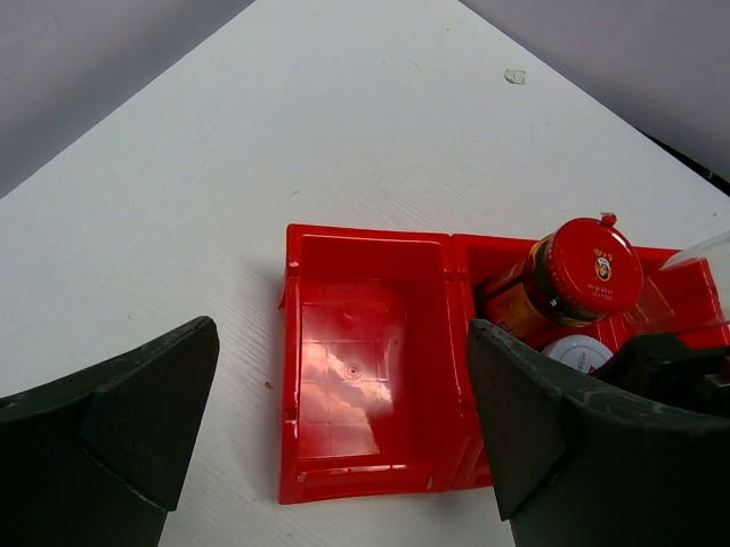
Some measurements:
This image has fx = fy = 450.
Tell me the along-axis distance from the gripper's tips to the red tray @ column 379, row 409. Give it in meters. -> 0.060 m
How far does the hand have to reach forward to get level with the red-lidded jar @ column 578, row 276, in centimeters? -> 9.0 cm
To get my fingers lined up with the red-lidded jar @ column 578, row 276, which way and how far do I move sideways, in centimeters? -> right 13.9 cm
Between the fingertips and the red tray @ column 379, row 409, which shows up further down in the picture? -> the red tray @ column 379, row 409
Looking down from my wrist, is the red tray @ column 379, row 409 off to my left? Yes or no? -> no
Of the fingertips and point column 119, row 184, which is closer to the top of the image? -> point column 119, row 184
